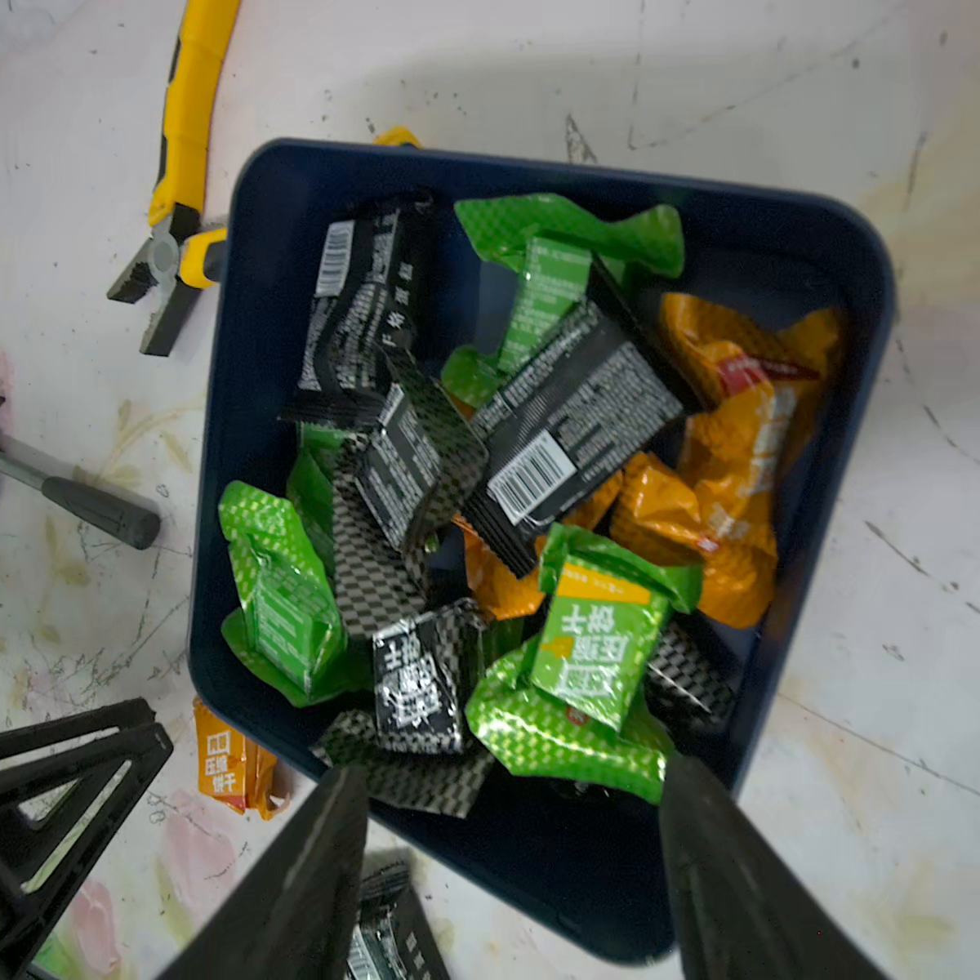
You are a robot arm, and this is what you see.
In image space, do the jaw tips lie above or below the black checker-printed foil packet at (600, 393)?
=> Below
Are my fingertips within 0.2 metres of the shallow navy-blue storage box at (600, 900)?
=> Yes
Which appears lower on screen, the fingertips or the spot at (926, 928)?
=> The spot at (926, 928)
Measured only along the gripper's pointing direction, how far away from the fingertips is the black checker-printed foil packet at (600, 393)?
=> 9.1 centimetres
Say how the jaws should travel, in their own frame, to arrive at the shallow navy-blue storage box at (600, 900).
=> Right 2.7 centimetres / down 8.7 centimetres / forward 3.1 centimetres
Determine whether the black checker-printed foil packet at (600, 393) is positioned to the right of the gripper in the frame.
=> Yes
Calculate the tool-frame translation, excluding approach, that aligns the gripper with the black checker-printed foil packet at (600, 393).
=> Right 2.6 centimetres / up 3.8 centimetres
